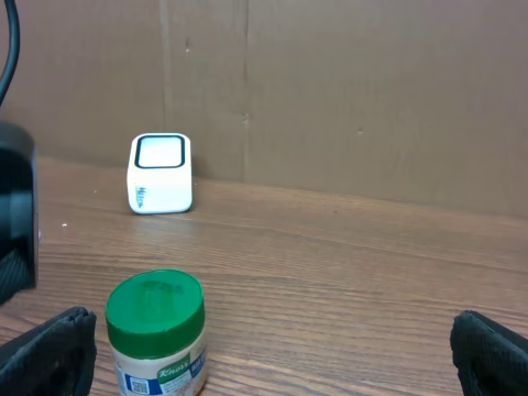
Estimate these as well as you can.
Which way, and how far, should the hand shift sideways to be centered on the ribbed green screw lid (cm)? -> Left by 8.7cm.
